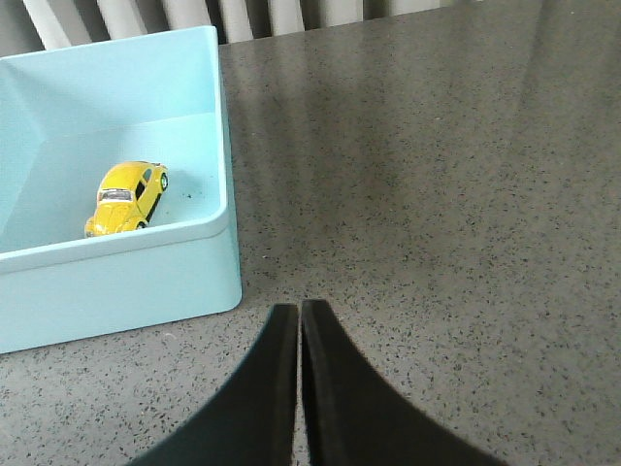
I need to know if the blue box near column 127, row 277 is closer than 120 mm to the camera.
No.
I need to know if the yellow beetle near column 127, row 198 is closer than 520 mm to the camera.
Yes.
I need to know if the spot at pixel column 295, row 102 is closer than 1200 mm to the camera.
Yes.
